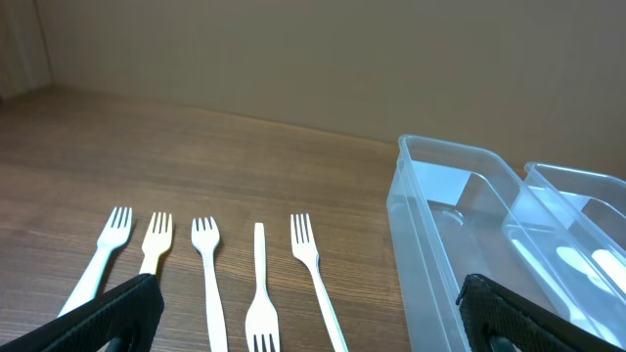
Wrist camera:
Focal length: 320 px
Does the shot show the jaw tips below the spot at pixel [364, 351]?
No.
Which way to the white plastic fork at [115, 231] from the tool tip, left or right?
It's left for the white plastic fork at [115, 231].
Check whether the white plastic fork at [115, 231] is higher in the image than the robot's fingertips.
Yes.
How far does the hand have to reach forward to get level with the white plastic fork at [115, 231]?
7.5 in.
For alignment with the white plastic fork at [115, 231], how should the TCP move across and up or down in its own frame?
Move the gripper 7.9 in to the left and 4.6 in down.
